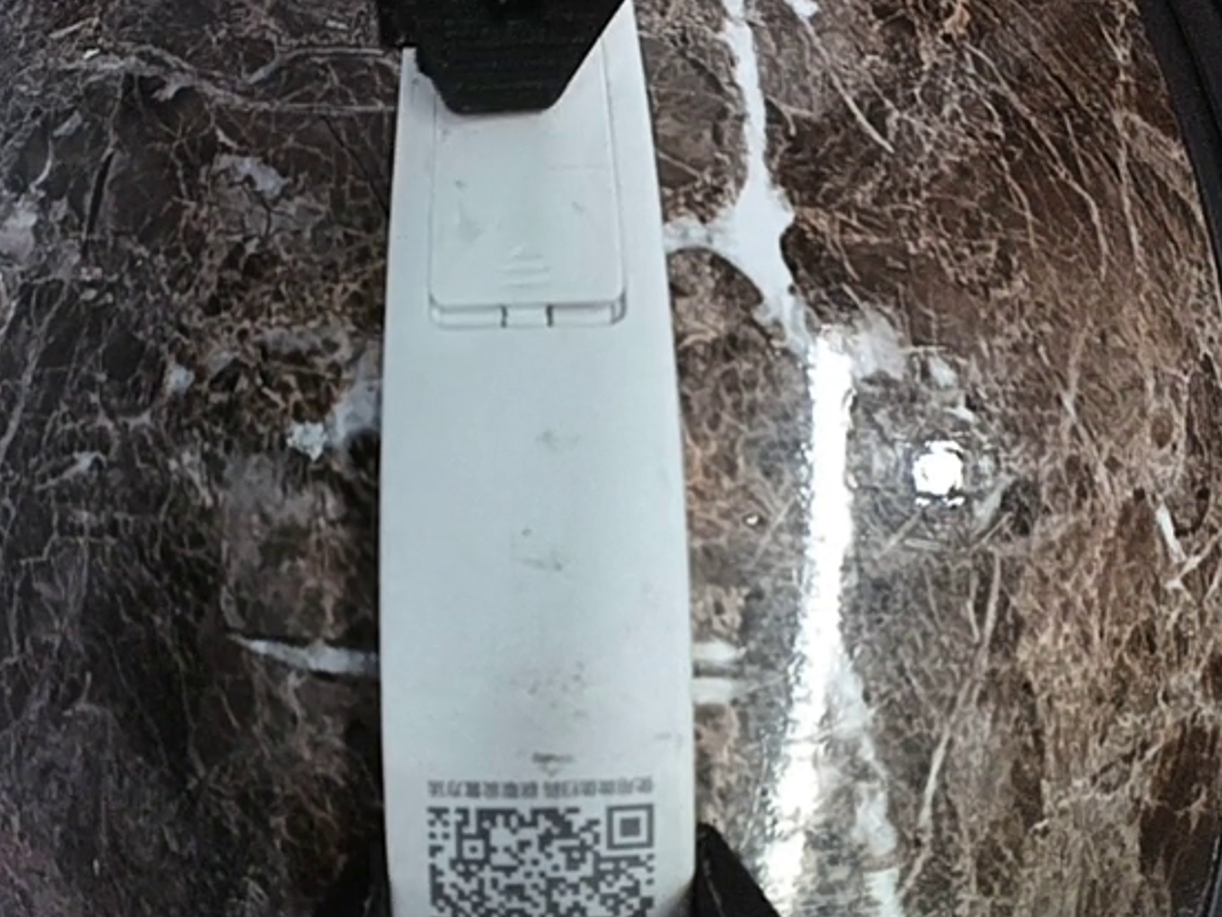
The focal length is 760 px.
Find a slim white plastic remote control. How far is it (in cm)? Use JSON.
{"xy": [536, 641], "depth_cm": 8.1}
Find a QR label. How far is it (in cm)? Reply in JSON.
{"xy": [541, 889], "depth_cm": 7.5}
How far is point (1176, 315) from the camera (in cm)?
11.1
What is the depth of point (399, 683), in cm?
8.1
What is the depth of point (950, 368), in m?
0.11
